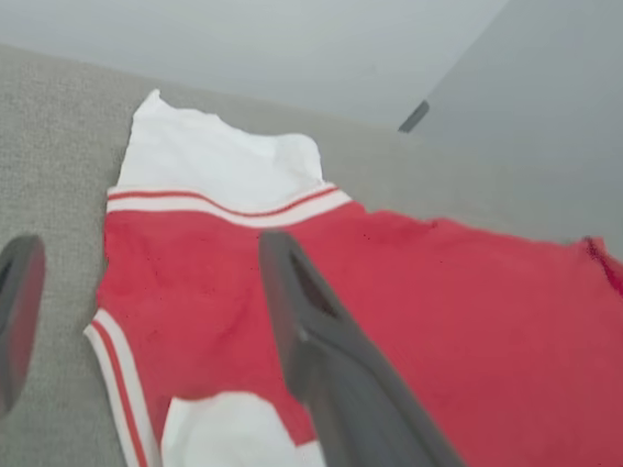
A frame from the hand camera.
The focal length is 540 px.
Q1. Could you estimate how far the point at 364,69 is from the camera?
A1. 27.4 in

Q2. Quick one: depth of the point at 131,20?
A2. 20.3 in

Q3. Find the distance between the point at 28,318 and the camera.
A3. 3.2 in

